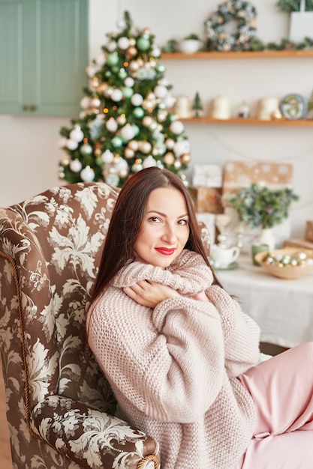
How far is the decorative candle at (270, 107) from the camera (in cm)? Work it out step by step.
Endpoints: (257, 114), (281, 114)
Actual size: about 14.5 cm
Size in pixels = 281 - 257 = 24 px
Focal length: about 590 px
Distance from the camera = focal length * actual size / size in pixels = 590 * 14.5 / 24 = 356.5 cm
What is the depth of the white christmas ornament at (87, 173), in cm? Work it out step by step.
Endpoints: (87, 165), (87, 182)
Actual size: about 10.1 cm
Size in pixels = 182 - 165 = 17 px
Distance from the camera = focal length * actual size / size in pixels = 590 * 10.1 / 17 = 350.5 cm
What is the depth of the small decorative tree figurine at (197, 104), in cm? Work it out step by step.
Endpoints: (197, 91), (196, 117)
Actual size: about 16.5 cm
Size in pixels = sqrt((197 - 196)^2 + (117 - 91)^2) = 26 px
Distance from the camera = focal length * actual size / size in pixels = 590 * 16.5 / 26 = 374.4 cm
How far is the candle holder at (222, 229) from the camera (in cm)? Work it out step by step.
Endpoints: (223, 214), (223, 247)
Actual size: about 19.8 cm
Size in pixels = 247 - 214 = 33 px
Distance from the camera = focal length * actual size / size in pixels = 590 * 19.8 / 33 = 354.0 cm
